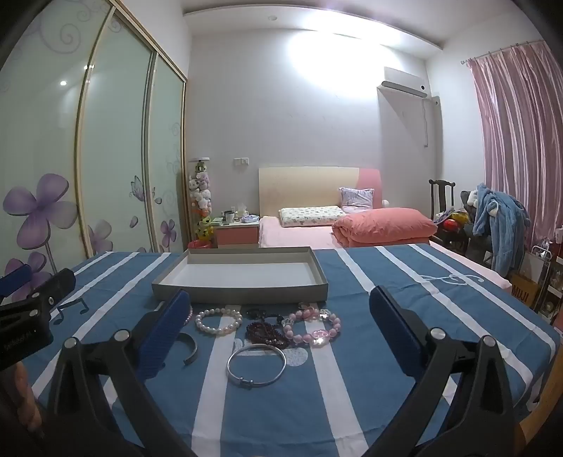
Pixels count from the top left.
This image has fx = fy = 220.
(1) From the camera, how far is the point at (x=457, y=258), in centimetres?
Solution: 48 centimetres
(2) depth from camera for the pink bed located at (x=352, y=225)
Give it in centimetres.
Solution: 136 centimetres
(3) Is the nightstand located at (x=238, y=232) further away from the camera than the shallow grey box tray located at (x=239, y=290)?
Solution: yes
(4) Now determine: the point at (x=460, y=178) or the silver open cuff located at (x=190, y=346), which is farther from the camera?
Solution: the point at (x=460, y=178)
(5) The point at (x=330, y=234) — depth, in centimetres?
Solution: 182 centimetres
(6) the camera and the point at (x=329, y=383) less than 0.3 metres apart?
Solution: yes
